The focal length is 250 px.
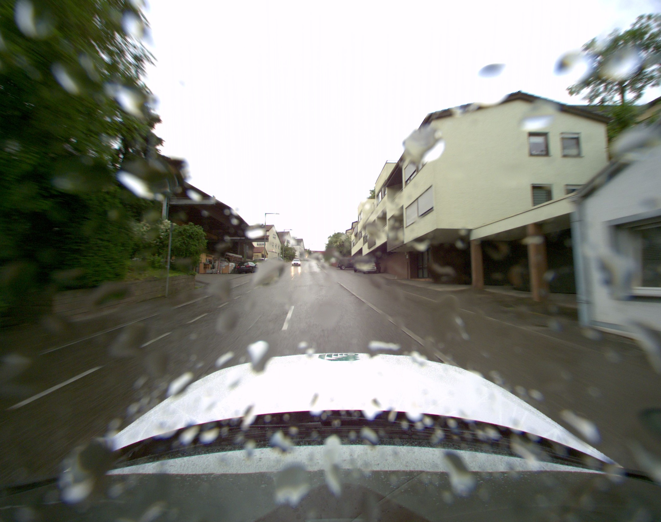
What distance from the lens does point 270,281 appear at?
1895 centimetres

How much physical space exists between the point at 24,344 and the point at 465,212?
14.6m

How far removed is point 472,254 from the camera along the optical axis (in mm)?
11785

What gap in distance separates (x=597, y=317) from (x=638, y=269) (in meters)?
1.05

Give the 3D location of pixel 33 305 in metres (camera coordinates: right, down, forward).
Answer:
(-7.42, 1.11, 6.09)

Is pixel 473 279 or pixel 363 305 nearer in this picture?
pixel 363 305

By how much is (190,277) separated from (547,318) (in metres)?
14.6

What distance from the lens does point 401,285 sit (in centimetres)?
1489

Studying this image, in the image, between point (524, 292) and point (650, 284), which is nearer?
point (650, 284)

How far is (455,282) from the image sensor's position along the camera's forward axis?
15.9 metres

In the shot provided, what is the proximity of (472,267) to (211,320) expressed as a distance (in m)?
11.2

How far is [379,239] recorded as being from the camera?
23804mm

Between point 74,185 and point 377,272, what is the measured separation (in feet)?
77.7

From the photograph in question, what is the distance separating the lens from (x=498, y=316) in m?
6.49

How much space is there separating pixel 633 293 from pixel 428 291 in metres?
7.35

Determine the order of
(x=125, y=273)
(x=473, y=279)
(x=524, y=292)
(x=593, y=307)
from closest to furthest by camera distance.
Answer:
(x=593, y=307) < (x=125, y=273) < (x=524, y=292) < (x=473, y=279)

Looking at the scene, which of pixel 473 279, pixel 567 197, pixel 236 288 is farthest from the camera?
pixel 236 288

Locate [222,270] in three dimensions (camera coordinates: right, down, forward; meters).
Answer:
(-13.73, 1.27, 30.13)

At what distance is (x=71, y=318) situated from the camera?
647 centimetres

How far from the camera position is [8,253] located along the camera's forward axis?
4924 millimetres

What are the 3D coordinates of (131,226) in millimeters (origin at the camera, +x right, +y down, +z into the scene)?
(-6509, -1036, 7919)

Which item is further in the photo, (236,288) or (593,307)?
(236,288)

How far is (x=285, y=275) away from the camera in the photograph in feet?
85.3
